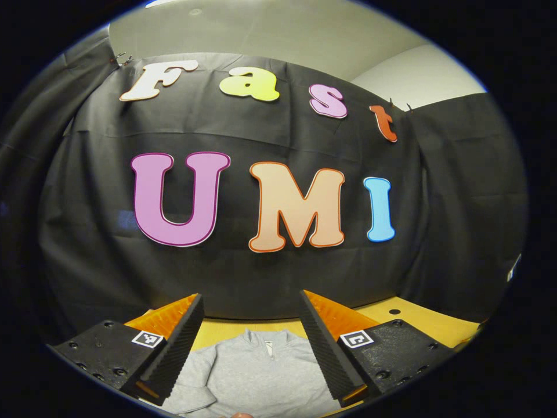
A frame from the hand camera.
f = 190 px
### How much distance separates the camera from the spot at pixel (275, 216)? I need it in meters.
Close to 0.556 meters.

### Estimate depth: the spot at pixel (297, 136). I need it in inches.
It's roughly 24.3 inches from the lens.

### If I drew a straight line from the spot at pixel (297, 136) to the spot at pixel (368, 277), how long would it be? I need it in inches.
Approximately 26.5 inches.

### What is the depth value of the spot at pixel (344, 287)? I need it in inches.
It's 24.1 inches away.

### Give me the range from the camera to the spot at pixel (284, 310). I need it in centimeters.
56.8 centimeters or so.

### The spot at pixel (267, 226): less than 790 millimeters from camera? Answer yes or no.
Yes.

